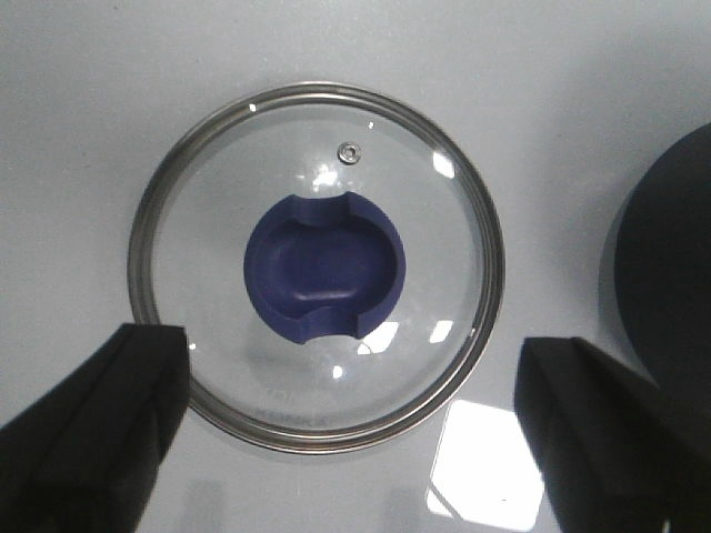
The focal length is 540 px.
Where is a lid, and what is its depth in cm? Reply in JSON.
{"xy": [317, 235], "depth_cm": 21.6}
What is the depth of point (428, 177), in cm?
27.0
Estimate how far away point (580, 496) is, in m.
0.077
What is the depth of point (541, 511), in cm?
27.0
